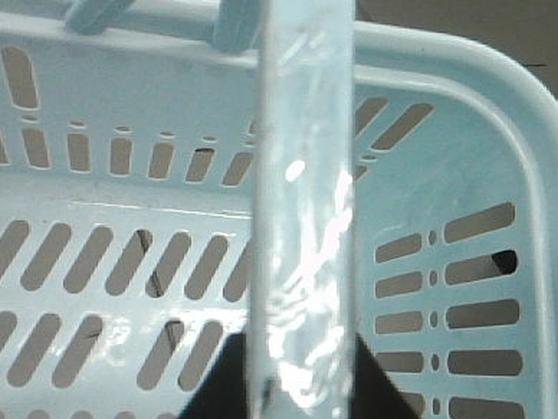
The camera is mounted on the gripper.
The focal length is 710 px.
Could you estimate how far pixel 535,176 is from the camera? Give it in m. 0.227 metres
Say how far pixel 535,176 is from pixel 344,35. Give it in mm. 144 millimetres
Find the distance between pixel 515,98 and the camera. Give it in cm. 22.5 centimetres
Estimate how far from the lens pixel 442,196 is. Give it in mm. 272 millimetres
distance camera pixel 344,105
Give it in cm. 10.1 centimetres
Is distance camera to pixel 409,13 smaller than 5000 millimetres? yes
